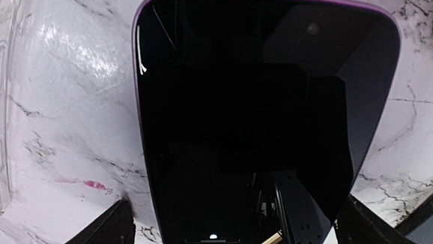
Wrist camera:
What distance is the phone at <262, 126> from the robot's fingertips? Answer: approximately 0.044 metres
